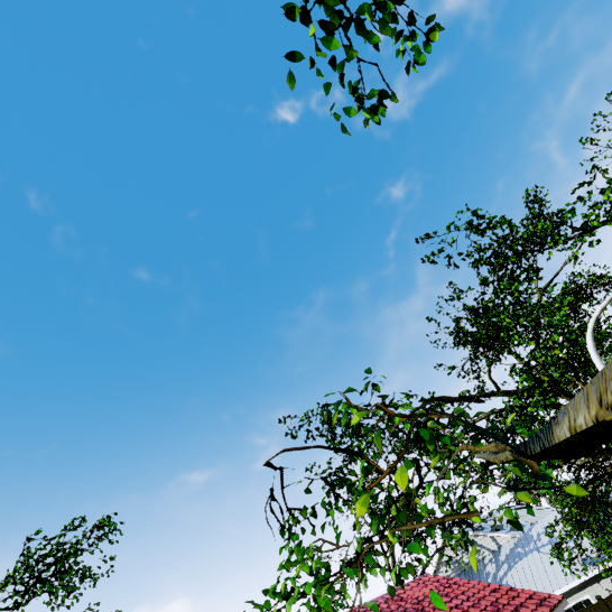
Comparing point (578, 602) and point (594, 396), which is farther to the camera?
point (578, 602)

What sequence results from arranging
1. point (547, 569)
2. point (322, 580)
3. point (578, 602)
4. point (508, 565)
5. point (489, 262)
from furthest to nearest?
point (508, 565) → point (547, 569) → point (578, 602) → point (489, 262) → point (322, 580)

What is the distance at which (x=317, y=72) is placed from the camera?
9.11 feet

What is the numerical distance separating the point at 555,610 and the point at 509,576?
13214 millimetres

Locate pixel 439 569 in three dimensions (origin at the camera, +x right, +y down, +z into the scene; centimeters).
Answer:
(1125, 2226, 2887)

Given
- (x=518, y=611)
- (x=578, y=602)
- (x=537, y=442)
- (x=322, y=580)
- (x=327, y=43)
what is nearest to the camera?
(x=537, y=442)

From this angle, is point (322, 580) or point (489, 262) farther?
point (489, 262)

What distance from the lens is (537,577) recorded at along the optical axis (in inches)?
873

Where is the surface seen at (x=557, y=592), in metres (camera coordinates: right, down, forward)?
(15.15, 17.31, 20.60)

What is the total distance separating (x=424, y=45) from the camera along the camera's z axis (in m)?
3.87

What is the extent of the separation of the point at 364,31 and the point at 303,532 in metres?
5.67

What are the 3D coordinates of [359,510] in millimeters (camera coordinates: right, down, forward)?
(327, 1262, 2130)

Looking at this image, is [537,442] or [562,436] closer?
[562,436]

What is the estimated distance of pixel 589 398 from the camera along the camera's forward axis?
957 millimetres

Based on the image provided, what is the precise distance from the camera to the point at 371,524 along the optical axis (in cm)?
300

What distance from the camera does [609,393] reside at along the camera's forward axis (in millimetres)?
867

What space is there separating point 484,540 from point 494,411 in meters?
17.6

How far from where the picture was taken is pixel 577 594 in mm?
20278

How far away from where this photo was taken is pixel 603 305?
26.3 feet

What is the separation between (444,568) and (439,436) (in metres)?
34.6

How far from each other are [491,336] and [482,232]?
14.4 ft

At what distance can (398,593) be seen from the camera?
52.6 feet

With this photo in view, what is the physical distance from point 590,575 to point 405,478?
1105 inches
